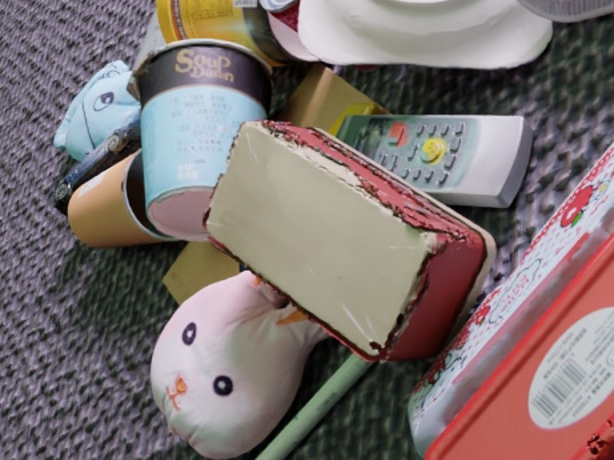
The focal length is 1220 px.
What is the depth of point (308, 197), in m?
0.832
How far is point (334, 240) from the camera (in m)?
0.671
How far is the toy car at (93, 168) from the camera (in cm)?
106.8
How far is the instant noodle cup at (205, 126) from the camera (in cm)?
89.9
